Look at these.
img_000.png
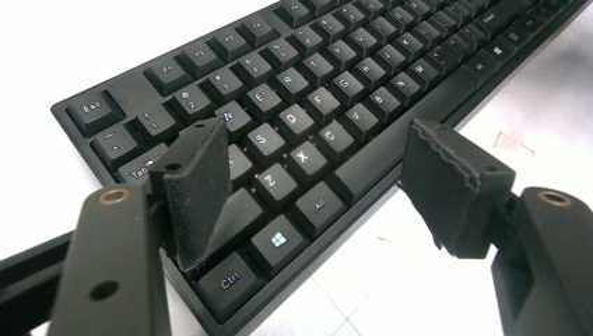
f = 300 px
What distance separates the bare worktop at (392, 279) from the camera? 13.9 centimeters
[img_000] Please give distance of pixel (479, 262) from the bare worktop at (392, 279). 4.7 centimeters
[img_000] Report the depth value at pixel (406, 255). 14.5 centimeters
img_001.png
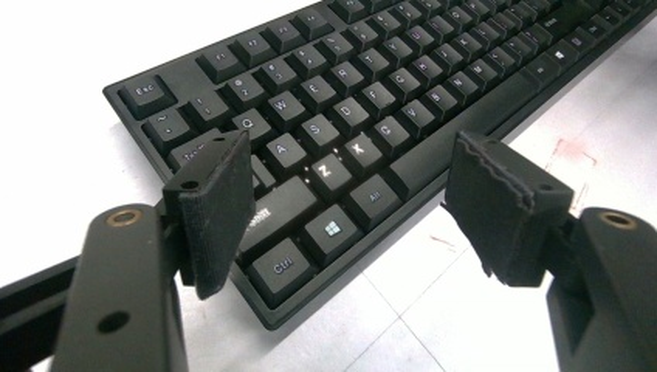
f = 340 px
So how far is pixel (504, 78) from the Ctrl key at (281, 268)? 16.7 centimeters
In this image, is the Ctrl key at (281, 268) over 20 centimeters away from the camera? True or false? False
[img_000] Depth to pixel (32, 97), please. 15.5 centimeters
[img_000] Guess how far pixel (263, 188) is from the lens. 13.1 centimeters
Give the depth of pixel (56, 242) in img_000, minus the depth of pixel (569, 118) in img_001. -14.2 centimeters
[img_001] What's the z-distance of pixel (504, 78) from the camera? 19.3 centimeters
